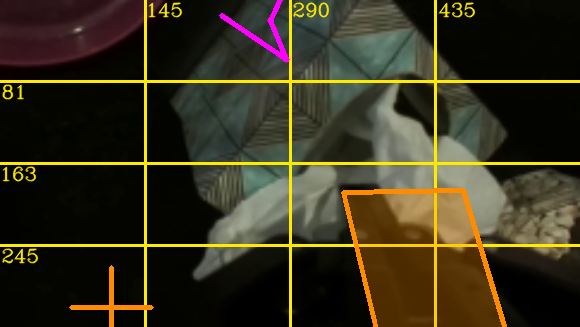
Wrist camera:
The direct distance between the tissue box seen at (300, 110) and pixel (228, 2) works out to 0.130 meters.
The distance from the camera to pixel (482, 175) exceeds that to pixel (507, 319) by 0.131 meters.
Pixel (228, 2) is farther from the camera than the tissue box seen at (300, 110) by 0.097 meters.
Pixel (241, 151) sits 0.183 meters from the camera.
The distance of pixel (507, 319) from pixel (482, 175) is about 0.142 meters.
